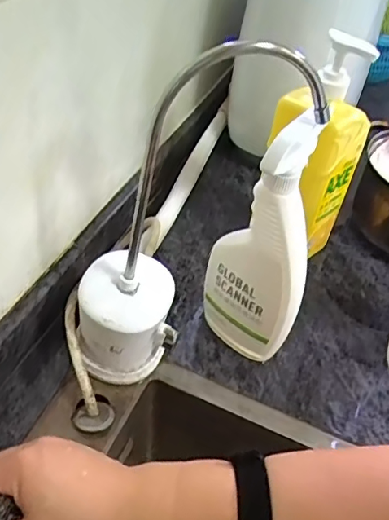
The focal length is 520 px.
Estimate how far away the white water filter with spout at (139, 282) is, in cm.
47.4
